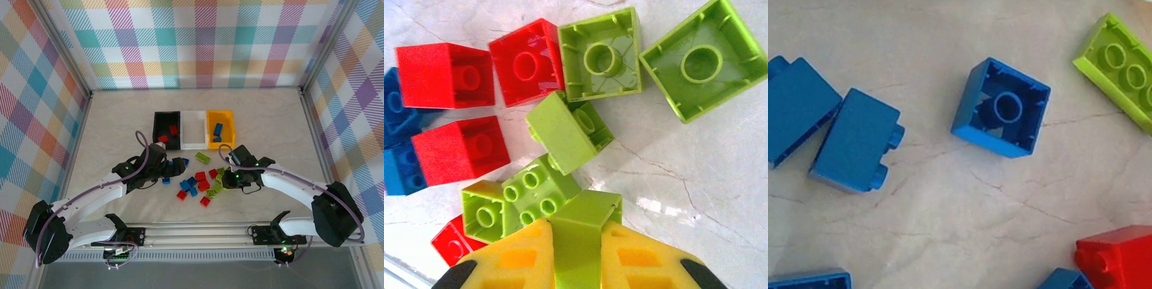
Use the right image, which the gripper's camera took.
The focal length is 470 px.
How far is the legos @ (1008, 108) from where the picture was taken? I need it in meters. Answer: 0.201 m.
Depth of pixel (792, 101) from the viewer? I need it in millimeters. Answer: 159 mm.
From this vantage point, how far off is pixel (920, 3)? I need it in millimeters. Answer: 214 mm.
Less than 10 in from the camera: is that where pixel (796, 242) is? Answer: Yep.
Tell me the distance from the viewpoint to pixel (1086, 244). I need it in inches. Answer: 8.6 in.
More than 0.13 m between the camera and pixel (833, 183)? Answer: Yep.
